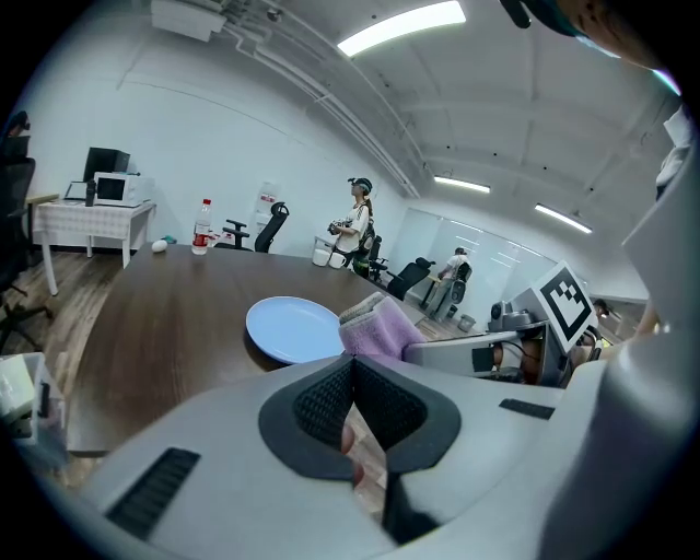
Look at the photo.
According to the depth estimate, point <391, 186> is 4.5 m from the camera.
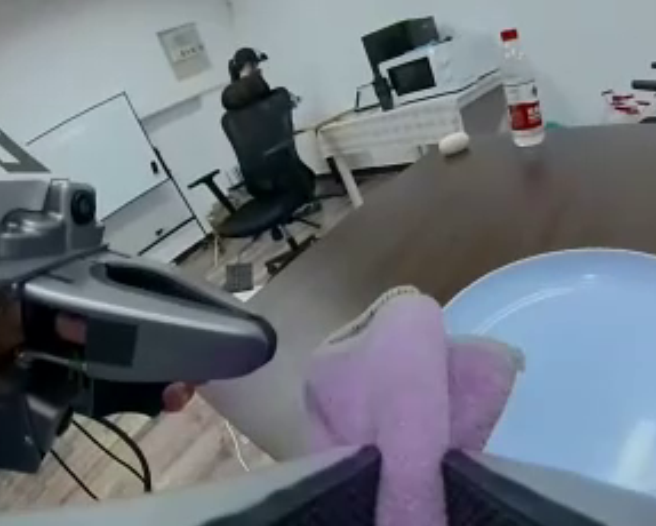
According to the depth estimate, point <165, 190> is 3.5 m from the camera.
